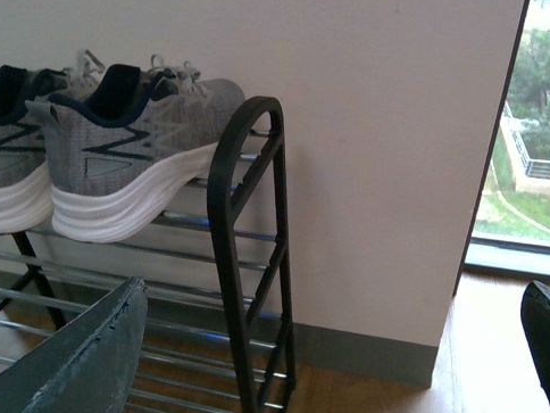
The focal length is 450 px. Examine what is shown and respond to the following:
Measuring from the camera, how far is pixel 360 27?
491 millimetres

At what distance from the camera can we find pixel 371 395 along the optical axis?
32.32 inches

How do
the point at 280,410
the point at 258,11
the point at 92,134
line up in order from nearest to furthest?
the point at 92,134 → the point at 258,11 → the point at 280,410

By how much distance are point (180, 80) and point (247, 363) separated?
0.29m

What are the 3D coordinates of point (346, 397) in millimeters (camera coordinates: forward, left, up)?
(819, -128, -344)

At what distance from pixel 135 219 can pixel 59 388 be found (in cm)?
32.4

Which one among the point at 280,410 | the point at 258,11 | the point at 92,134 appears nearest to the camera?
the point at 92,134

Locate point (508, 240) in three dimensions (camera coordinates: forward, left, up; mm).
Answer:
(1105, -586, -86)

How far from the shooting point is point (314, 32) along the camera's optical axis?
1.660 feet

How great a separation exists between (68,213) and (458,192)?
0.45m

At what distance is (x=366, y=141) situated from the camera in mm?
561

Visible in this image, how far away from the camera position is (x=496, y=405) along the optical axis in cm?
79.2

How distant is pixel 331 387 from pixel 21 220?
624 millimetres

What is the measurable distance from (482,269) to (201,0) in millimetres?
897

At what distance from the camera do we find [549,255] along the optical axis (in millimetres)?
1091

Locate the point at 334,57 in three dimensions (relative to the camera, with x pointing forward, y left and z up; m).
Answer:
(0.515, -0.069, 0.173)

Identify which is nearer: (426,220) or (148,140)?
(148,140)

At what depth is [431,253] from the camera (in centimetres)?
63.1

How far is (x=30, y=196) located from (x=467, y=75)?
46.0 cm

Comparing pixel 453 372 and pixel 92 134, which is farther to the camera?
pixel 453 372

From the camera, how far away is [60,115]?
34.7 cm

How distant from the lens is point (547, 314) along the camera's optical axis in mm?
87

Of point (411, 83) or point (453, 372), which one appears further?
point (453, 372)
